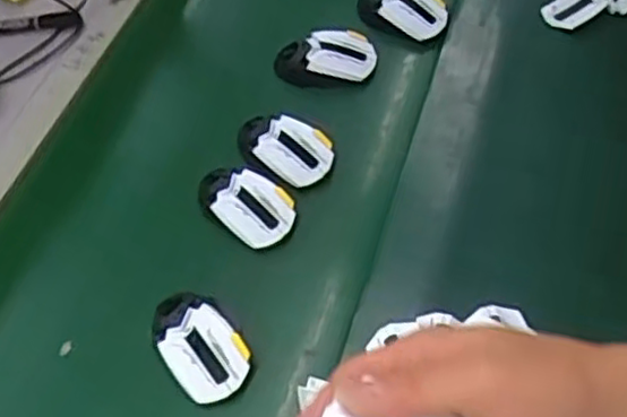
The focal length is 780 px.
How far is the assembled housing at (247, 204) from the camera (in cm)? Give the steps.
Opposite edges: (210, 172), (287, 236)
Real size ≈ 10.2 cm
Apparent size = √((287 - 210)² + (236 - 172)²) = 100 px
Depth = focal length × real size / apparent size = 780 × 10.2 / 100 = 79.6 cm
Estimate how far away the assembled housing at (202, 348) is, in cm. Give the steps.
Opposite edges: (162, 300), (236, 393)
Real size ≈ 10.6 cm
Apparent size = √((236 - 162)² + (393 - 300)²) = 119 px
Depth = focal length × real size / apparent size = 780 × 10.6 / 119 = 69.5 cm
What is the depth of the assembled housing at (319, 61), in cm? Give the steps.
Opposite edges: (274, 60), (378, 60)
Real size ≈ 12.3 cm
Apparent size = 378 - 274 = 104 px
Depth = focal length × real size / apparent size = 780 × 12.3 / 104 = 92.2 cm
